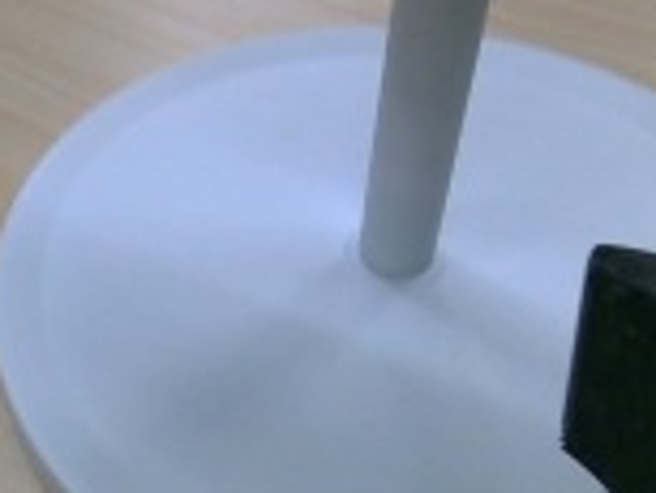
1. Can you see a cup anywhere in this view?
No, there's no cup.
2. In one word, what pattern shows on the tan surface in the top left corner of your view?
Woodgrain
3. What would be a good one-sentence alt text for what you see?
A grey pole rises from a round, pale base on a wooden surface, with a black gripper finger at the right.
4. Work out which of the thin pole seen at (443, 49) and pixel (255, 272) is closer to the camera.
thin pole seen at (443, 49)
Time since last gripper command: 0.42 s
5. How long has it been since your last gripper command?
0.42 s
